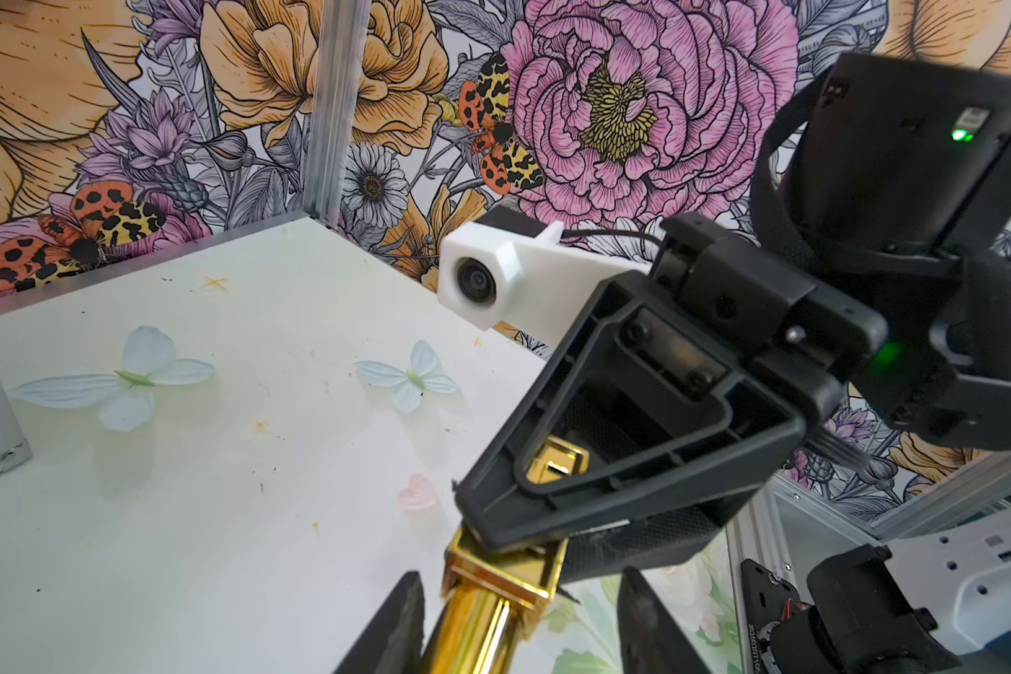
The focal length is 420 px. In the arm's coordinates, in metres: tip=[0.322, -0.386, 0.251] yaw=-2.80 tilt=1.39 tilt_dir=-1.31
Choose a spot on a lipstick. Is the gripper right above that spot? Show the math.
Lipstick: pixel (468, 650)
Going straight down, the gripper lands at: (525, 594)
Offset right in the image ~ -0.014 m
Offset up in the image ~ -0.014 m
Image right, in the arm's axes = (cos(yaw), sin(yaw)) = (cos(-2.80), sin(-2.80)) = (-0.942, -0.335)
Image up, in the arm's axes = (-sin(yaw), cos(yaw)) = (0.335, -0.942)
Move = offset right * image right + offset up * image up = -0.014 * (-0.942, -0.335) + (-0.014) * (0.335, -0.942) = (0.008, 0.018) m
Goal = tip + move = (0.322, -0.386) + (0.008, 0.018) = (0.330, -0.368) m
Length of the move = sqrt(0.008**2 + 0.018**2) = 0.01970 m
Lined up (within 0.02 m)? 0.01970 < 0.02, so yes
